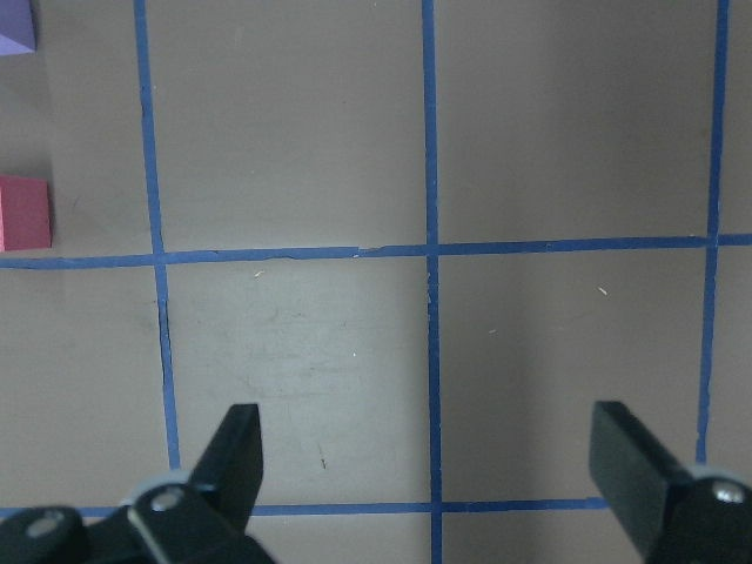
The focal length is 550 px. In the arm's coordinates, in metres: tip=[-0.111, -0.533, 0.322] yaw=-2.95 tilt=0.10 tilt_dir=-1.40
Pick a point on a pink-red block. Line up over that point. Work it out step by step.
Pink-red block: at (25, 205)
Spot straight below the gripper: (407, 286)
Gap right in the picture ≈ -0.315 m
Gap up in the picture ≈ 0.075 m
Picture right, in the arm's axes = (cos(yaw), sin(yaw)) = (cos(-2.95), sin(-2.95)) = (-0.982, -0.190)
Picture up, in the arm's axes = (-sin(yaw), cos(yaw)) = (0.190, -0.982)
Move = gap right × picture right + gap up × picture up = -0.315 × (-0.982, -0.190) + 0.075 × (0.190, -0.982) = (0.324, -0.014) m
Goal = tip + move = (-0.111, -0.533) + (0.324, -0.014) = (0.213, -0.547) m
Length of the move = √(0.324² + (-0.014)²) = 0.324 m
Lined up already (within 0.02 m)? 0.324 ≥ 0.02, so no
